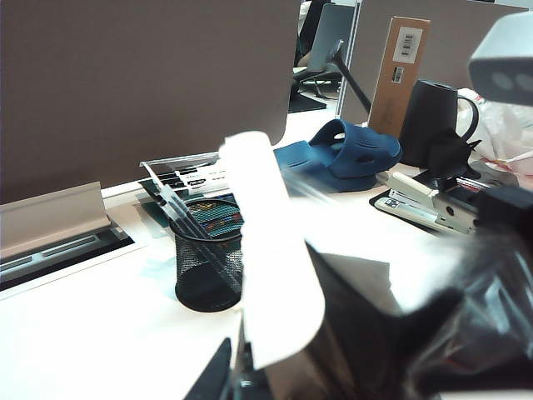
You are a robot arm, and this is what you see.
Tell the distance of the fingers tips to the pen holder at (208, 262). In millimeters, please. Tell me briefly.
Around 377 millimetres, I'd say.
